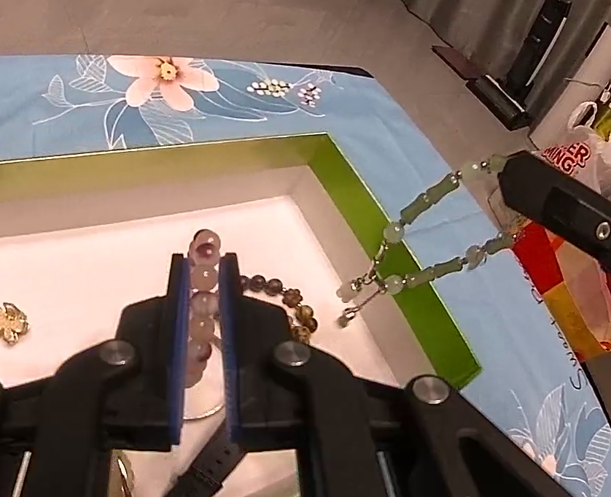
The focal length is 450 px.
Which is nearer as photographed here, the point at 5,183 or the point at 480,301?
the point at 5,183

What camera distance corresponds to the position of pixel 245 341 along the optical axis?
0.290 ft

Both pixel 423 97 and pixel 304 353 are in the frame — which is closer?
pixel 304 353

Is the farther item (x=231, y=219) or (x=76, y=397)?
(x=231, y=219)

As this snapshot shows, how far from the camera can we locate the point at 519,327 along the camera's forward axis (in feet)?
1.374

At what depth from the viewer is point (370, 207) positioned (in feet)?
1.011

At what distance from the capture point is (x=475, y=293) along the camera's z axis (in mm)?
416

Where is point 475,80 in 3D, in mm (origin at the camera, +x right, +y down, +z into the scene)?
(854, -746, 1955)

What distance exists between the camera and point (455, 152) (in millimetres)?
1541

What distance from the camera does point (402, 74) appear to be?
174.2 cm

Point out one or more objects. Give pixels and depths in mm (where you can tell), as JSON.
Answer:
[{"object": "green box", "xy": [434, 328], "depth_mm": 283}, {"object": "beaded bracelet", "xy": [203, 274]}, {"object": "jade-bead chain", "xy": [428, 201]}]

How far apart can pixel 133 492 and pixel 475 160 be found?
5.309 ft

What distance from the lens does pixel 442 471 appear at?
6.0 centimetres

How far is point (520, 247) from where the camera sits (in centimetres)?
74.9

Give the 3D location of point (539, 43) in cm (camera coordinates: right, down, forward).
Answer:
(112.2, -82.7, 168.9)

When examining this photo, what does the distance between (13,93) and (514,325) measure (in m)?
0.514

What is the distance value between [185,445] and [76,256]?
13.6cm

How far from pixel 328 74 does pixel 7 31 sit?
1009 millimetres
